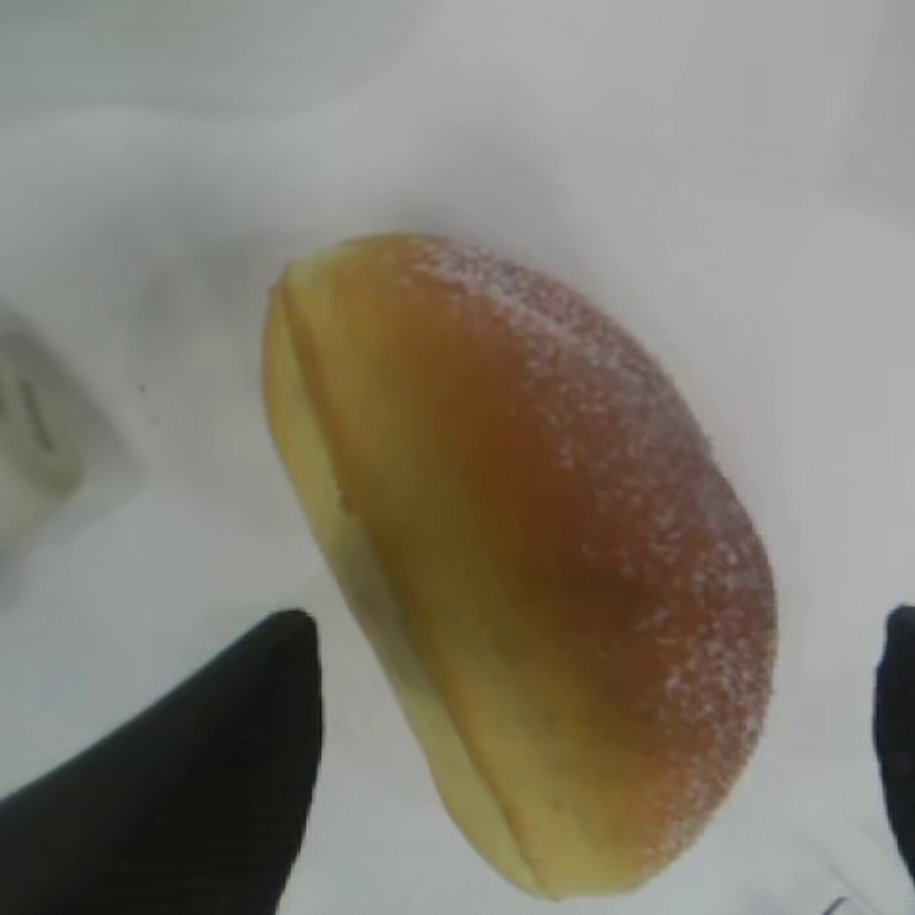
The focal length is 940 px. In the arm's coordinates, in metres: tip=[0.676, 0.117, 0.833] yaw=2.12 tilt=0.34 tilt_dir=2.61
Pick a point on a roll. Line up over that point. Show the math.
Roll: at (525, 573)
Going straight down, the gripper lands at: (591, 663)
Error right in the picture ≈ -0.008 m
Error up in the picture ≈ 0.013 m
Picture right, in the arm's axes = (cos(yaw), sin(yaw)) = (cos(2.12), sin(2.12)) = (-0.522, 0.853)
Picture up, in the arm's axes = (-sin(yaw), cos(yaw)) = (-0.853, -0.522)
Move = error right × picture right + error up × picture up = -0.008 × (-0.522, 0.853) + 0.013 × (-0.853, -0.522) = (-0.007, -0.014) m
New position = tip + move = (0.676, 0.117) + (-0.007, -0.014) = (0.669, 0.103) m
Distance to move = √((-0.007)² + (-0.014)²) = 0.016 m
Already lined up (within 0.02 m)? 0.016 < 0.02, so yes
